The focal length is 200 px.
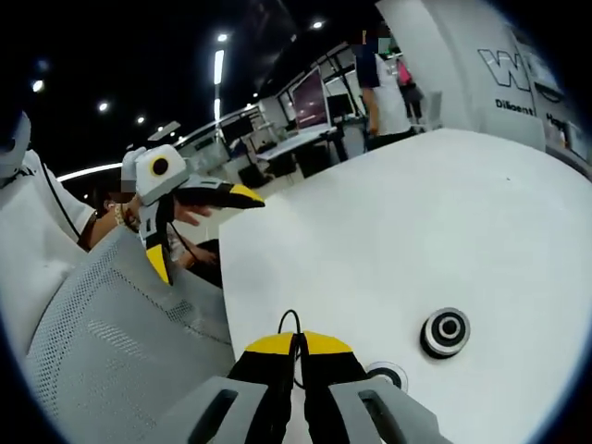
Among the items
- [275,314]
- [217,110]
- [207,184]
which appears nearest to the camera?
[275,314]

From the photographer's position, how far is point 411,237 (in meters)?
0.229

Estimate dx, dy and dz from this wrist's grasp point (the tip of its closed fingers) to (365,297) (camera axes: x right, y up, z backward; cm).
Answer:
(6.5, -0.2, -6.1)

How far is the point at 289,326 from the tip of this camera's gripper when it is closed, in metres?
0.073

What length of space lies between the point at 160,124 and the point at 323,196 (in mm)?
5162

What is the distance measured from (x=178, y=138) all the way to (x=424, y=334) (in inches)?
261.60

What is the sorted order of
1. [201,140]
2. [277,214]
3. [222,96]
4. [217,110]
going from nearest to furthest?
[277,214] → [222,96] → [217,110] → [201,140]

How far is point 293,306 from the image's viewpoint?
21.0cm

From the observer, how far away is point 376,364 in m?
0.113

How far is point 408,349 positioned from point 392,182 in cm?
34.2

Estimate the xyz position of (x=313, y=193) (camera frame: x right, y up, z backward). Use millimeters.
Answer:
(35, 99, -457)

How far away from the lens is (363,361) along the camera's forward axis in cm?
13.2

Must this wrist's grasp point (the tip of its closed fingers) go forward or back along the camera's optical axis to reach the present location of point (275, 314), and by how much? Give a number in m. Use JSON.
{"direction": "forward", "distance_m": 0.083}

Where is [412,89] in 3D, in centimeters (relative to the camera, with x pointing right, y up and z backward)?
(131.1, 168.9, -149.0)

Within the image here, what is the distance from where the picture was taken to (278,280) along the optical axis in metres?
0.254

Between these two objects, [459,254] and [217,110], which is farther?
[217,110]

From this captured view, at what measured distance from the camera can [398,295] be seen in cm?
17.2

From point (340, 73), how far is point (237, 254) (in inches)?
182.48

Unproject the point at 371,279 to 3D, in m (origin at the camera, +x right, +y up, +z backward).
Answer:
(0.080, -0.049, -0.201)

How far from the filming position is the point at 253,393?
0.147 feet

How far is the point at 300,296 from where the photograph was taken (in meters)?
0.219

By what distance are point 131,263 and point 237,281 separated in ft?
0.523

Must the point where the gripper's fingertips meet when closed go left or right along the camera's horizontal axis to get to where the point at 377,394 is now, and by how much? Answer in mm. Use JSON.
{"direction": "right", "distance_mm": 22}

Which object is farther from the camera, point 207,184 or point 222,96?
point 222,96

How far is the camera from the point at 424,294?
6.26 inches

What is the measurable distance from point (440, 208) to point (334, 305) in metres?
0.229

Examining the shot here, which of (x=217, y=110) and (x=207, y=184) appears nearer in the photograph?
(x=207, y=184)
